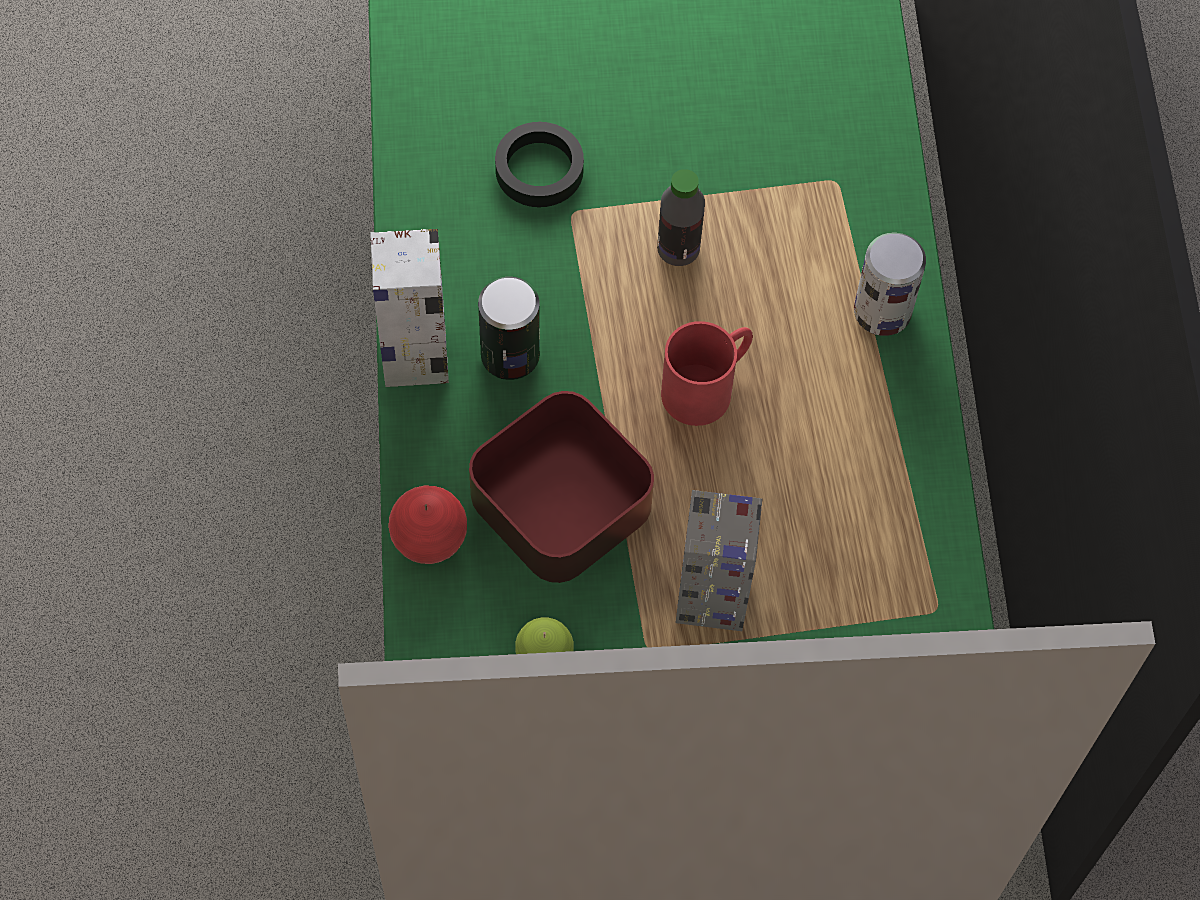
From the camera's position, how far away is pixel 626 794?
7.200 feet

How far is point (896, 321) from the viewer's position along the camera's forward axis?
2633 millimetres

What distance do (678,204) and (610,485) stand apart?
320 millimetres

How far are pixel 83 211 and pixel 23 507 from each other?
1.691 feet

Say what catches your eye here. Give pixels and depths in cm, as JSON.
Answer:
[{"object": "mug", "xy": [701, 371], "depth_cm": 263.4}, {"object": "can", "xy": [509, 327], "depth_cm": 252.2}]

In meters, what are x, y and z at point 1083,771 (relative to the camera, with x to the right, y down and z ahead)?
(0.620, 0.412, 3.022)

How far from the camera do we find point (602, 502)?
2.560 meters

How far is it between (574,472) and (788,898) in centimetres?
51.6

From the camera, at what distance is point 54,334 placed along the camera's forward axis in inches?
141.78

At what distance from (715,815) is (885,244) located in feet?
2.241

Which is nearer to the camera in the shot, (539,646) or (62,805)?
(539,646)

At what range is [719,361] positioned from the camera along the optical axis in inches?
102.79

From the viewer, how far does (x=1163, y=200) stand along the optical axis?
2.567 m

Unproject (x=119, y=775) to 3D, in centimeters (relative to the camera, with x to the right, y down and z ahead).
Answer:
(-67.1, 45.4, 328.9)

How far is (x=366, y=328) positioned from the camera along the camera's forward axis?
361.7 cm

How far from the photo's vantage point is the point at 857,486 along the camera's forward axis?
8.460 feet

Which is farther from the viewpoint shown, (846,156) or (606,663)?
(846,156)

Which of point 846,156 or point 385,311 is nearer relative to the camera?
point 385,311
